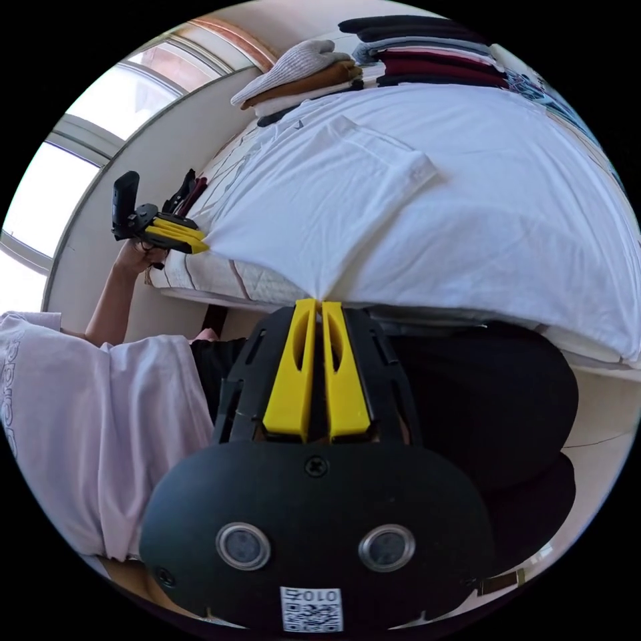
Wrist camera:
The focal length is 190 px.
[request] Checking: how far is the spot at (435, 310) from my camera right now?
[reply] 13.7 cm
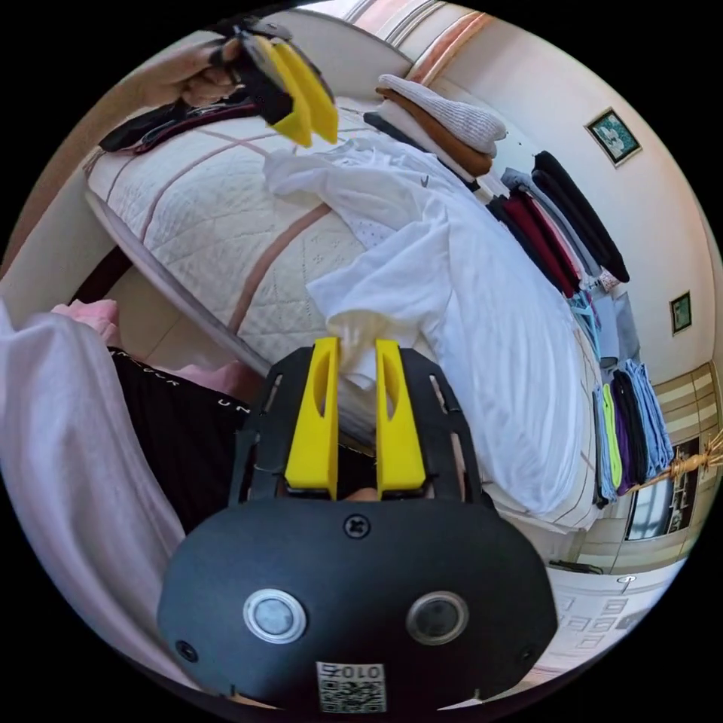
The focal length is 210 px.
[request] Checking: how far is the spot at (526, 374) from my camera right now?
[reply] 21.0 cm
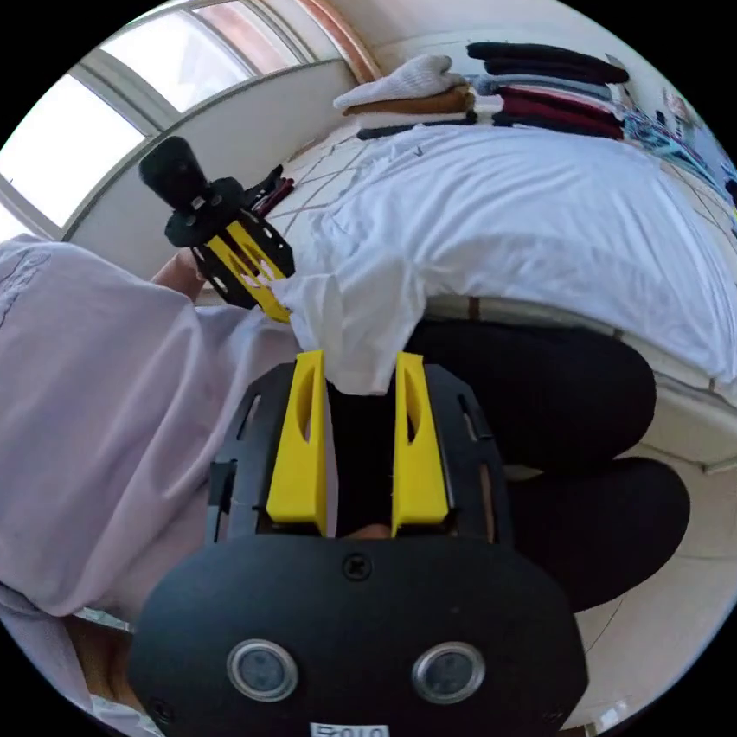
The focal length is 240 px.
[request] Checking: how far is the spot at (444, 509) from my camera right now?
[reply] 5.8 cm
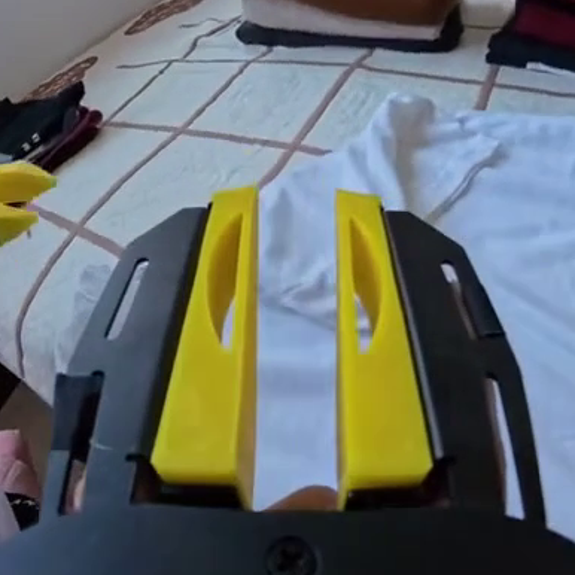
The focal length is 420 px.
[request] Checking: how far is the spot at (66, 131) from my camera right now?
[reply] 52.3 cm
